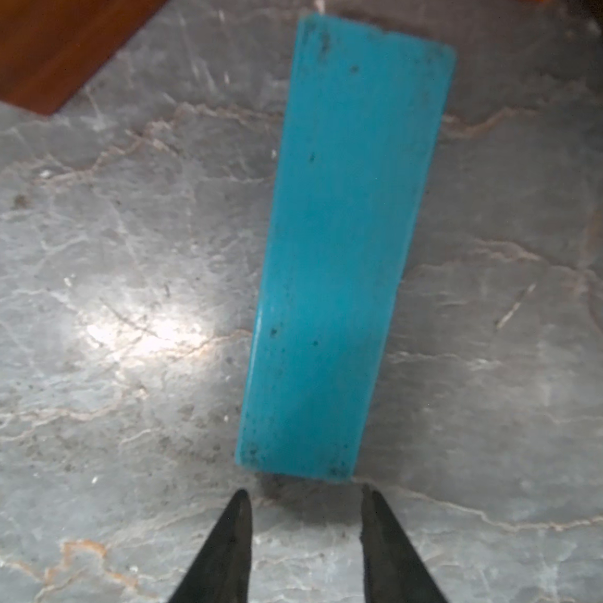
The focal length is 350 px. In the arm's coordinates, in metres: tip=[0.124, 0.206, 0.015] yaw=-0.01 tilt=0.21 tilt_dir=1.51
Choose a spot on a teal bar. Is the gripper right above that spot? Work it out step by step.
Teal bar: pixel (370, 78)
Going straight down, the gripper lands at: (314, 480)
Gap right in the picture ≈ 0.010 m
Gap up in the picture ≈ 0.095 m
Picture right, in the arm's axes = (cos(yaw), sin(yaw)) = (cos(-0.01), sin(-0.01)) = (1.000, -0.010)
Picture up, in the arm's axes = (-sin(yaw), cos(yaw)) = (0.010, 1.000)
Move = gap right × picture right + gap up × picture up = 0.010 × (1.000, -0.010) + 0.095 × (0.010, 1.000) = (0.011, 0.095) m
New position = tip + move = (0.124, 0.206) + (0.011, 0.095) = (0.135, 0.301) m
Distance to move = √(0.011² + 0.095²) = 0.096 m
Lined up (within 0.02 m)? 0.096 ≥ 0.02, so no
